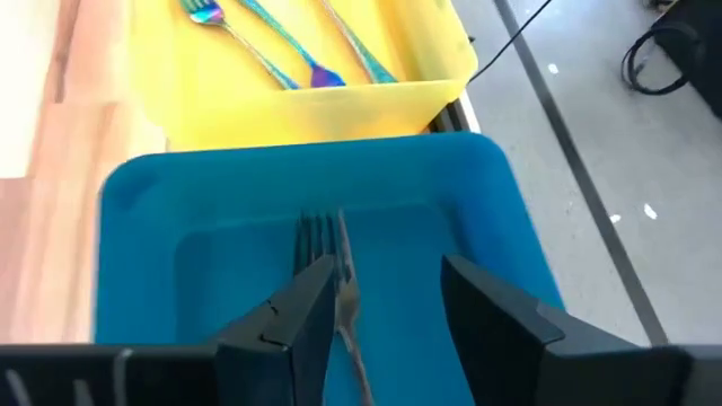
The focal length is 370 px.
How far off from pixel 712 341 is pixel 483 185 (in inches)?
60.81

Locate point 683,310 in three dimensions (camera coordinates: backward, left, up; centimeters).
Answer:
(-122.2, -109.5, -35.6)

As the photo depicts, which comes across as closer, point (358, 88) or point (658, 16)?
point (358, 88)

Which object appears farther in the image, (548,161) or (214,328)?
(548,161)

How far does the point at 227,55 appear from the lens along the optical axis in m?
0.263

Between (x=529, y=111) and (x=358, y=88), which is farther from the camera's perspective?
(x=529, y=111)

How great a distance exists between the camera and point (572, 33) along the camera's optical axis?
67.90 inches

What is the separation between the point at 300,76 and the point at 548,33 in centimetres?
184.7

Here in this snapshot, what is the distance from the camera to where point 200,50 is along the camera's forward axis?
26.1 centimetres

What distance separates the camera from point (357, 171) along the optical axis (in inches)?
7.64

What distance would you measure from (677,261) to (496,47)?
108.0cm

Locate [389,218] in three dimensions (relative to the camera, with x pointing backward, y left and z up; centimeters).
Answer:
(-23.1, -1.9, -0.8)

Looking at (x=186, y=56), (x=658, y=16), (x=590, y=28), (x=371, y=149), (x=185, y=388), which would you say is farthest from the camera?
(x=658, y=16)

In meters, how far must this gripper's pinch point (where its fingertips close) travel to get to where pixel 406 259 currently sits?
0.115

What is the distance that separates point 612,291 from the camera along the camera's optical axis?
1.205m

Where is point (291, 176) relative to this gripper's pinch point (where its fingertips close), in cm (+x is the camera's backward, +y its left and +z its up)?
(-7.6, 4.5, 3.3)

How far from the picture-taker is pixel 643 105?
1.599 metres

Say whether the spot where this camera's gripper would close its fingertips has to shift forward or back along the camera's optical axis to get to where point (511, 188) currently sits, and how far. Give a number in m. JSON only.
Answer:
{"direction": "forward", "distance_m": 0.075}

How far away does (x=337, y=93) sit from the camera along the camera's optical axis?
0.190 m

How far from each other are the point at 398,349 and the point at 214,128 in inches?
6.19

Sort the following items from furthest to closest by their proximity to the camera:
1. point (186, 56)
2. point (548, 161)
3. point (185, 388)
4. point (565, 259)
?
point (548, 161) → point (565, 259) → point (186, 56) → point (185, 388)

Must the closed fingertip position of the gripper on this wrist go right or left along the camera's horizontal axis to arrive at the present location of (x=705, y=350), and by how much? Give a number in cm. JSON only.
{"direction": "right", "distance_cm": 2.4}

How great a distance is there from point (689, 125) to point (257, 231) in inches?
82.17

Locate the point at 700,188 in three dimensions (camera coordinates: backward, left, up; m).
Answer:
(-1.454, -1.371, 0.066)

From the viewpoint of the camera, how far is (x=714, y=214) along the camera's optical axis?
1.414m

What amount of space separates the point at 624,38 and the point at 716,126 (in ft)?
1.886

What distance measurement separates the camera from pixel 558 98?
1526 mm
